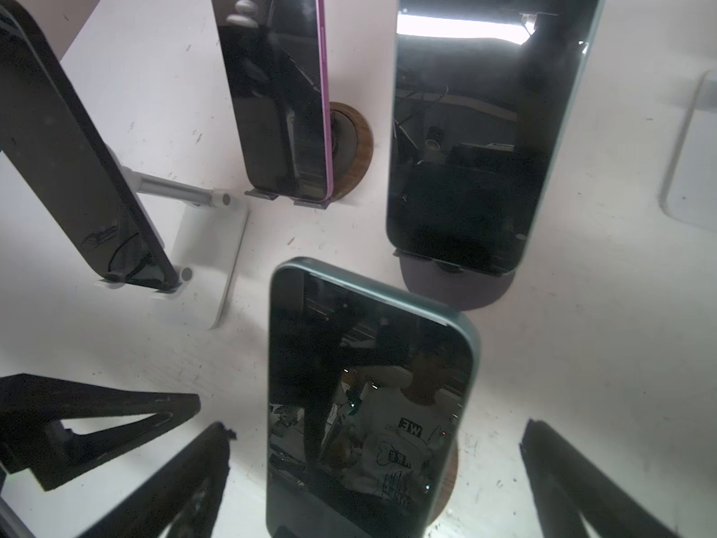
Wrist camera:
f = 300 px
What lateral offset do the fingertips have to make up to be aligned with the pink-edged phone @ x=271, y=32 (cm)? No need to be exact. Answer in JSON. Use signs: + is right. Answer: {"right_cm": -6}
What lateral offset do the fingertips have to make up to be aligned with the white stand @ x=203, y=256 (cm)? No need to be exact. Answer in JSON. Positive means right. Answer: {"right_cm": -16}
depth from camera for the white stand @ x=203, y=256
(in cm) No need to be exact. Answer in JSON. Answer: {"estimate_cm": 27}
Along the viewing direction, how far away is the pink-edged phone @ x=271, y=32 (cm)? No need to be exact. Answer in JSON. Answer: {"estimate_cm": 18}
up or down, end-effector frame, gripper line to the pink-edged phone @ x=271, y=32, how far
(in cm) No need to be exact. Answer in JSON. Positive means up. Answer: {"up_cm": 12}
